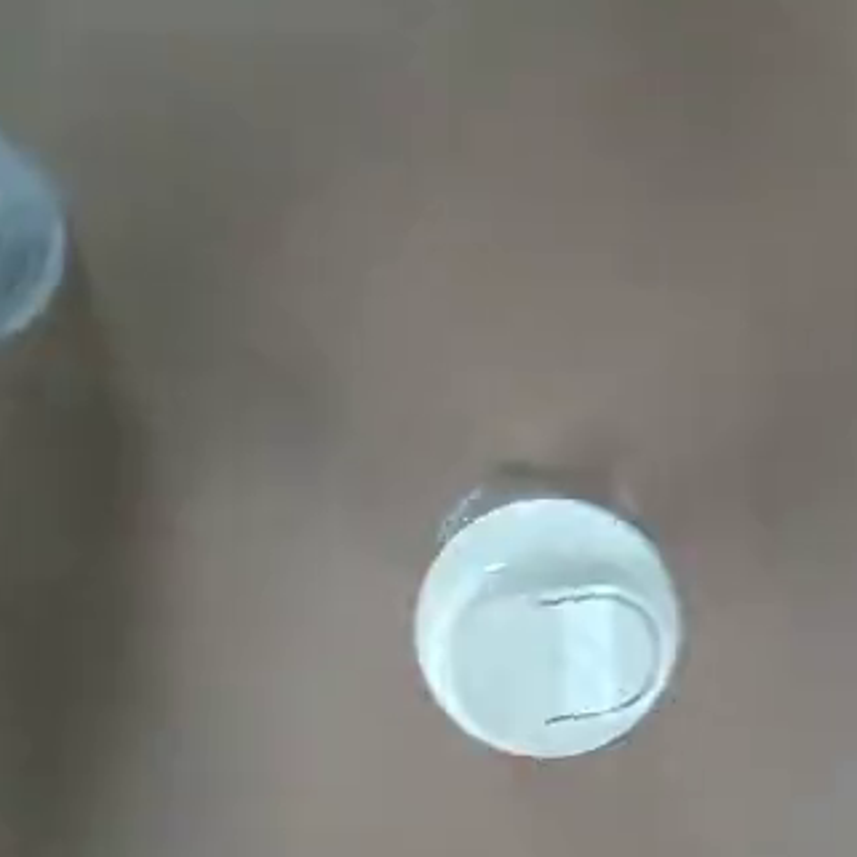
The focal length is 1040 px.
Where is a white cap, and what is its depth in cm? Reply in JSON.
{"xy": [545, 628], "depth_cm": 20.2}
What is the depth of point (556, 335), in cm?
44.7
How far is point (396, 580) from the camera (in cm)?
45.6
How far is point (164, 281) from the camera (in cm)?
44.1
